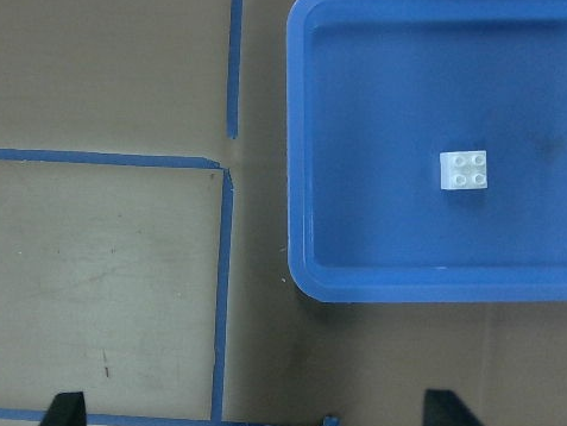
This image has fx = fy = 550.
### Could you estimate how far the blue tray at (x=408, y=71) is from the camera? Tell me briefly.
0.483 m, roughly.

### Lateral offset, tool tip to the blue tray at (x=408, y=71)? Tell me briefly.
0.157 m to the right or so.

### In this image, how far are the gripper's fingertips from the small white four-stud plastic brick at (x=464, y=167)? Answer in a sentence.
I estimate 0.373 m.

